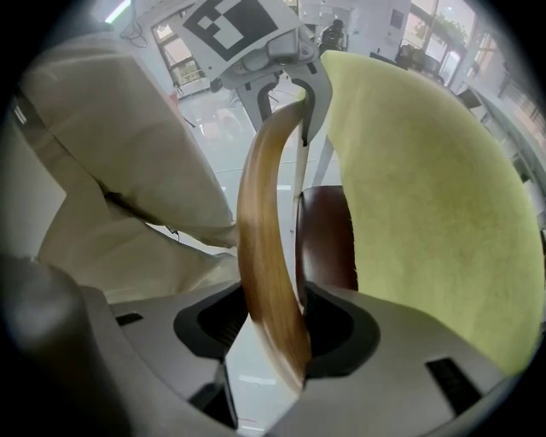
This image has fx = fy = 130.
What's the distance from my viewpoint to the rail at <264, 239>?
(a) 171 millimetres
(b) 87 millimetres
(b) 87 millimetres
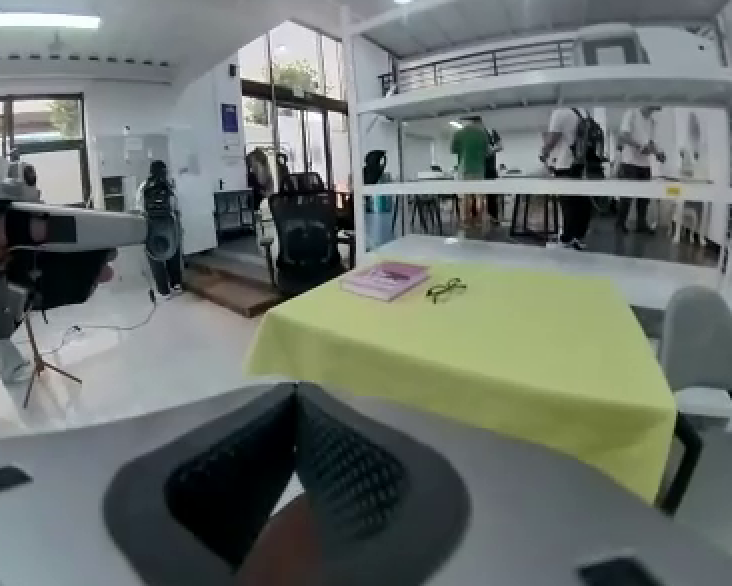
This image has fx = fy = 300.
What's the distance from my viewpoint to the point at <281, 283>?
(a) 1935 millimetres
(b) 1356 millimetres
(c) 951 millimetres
(a) 1935 millimetres
